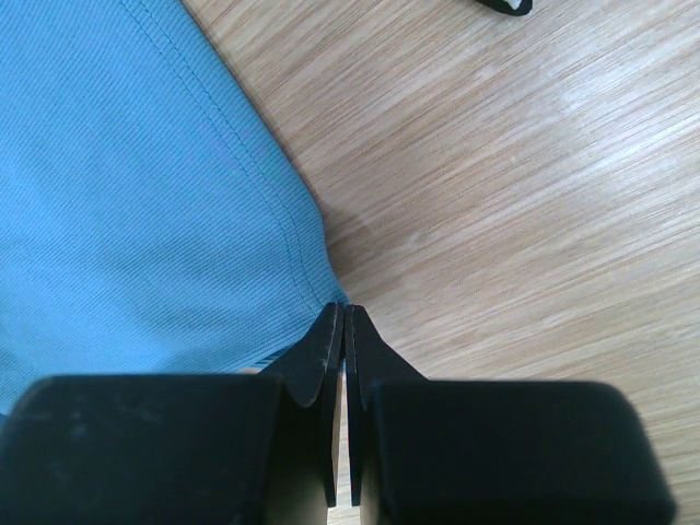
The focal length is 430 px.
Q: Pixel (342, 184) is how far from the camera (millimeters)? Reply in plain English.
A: Looking through the camera, pixel (342, 184) is about 155 mm away.
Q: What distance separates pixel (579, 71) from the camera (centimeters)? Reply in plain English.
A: From where the picture was taken, pixel (579, 71) is about 12.5 cm away.
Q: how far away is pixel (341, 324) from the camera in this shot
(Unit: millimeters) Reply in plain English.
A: The depth of pixel (341, 324) is 121 mm.
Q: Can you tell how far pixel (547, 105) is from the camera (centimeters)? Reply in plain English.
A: The z-distance from the camera to pixel (547, 105) is 13.0 cm.
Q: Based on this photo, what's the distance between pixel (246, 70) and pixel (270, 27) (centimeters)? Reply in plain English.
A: Taking depth into account, pixel (246, 70) and pixel (270, 27) are 1.6 cm apart.
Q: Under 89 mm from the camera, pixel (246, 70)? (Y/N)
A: N
